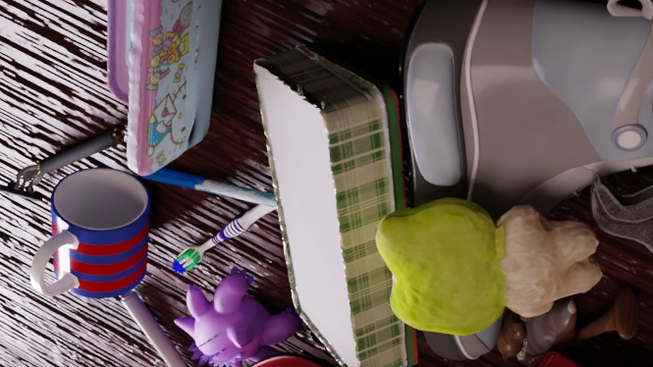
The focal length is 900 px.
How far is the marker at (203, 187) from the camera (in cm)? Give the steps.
Edge pixels: (153, 172), (276, 201)
Actual span parallel to the image plane ≈ 9.3 cm
Span in pixels = √((276 - 153)² + (201 - 172)²) = 126 px
Distance from the camera = focal length × actual span / span in pixels = 900 × 9.3 / 126 = 66.4 cm
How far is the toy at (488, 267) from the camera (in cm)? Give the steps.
Edge pixels: (390, 286), (597, 238)
Actual span parallel to the image plane ≈ 11.5 cm
Span in pixels = √((597 - 390)² + (286 - 238)²) = 212 px
Distance from the camera = focal length × actual span / span in pixels = 900 × 11.5 / 212 = 48.8 cm
